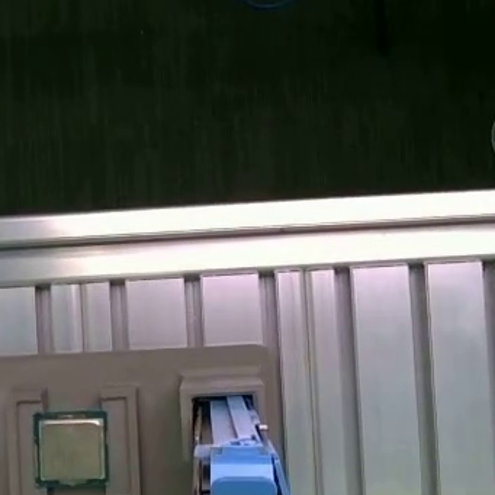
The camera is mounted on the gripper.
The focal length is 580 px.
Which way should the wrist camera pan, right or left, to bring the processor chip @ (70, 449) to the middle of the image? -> left
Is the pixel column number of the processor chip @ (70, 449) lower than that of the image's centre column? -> yes
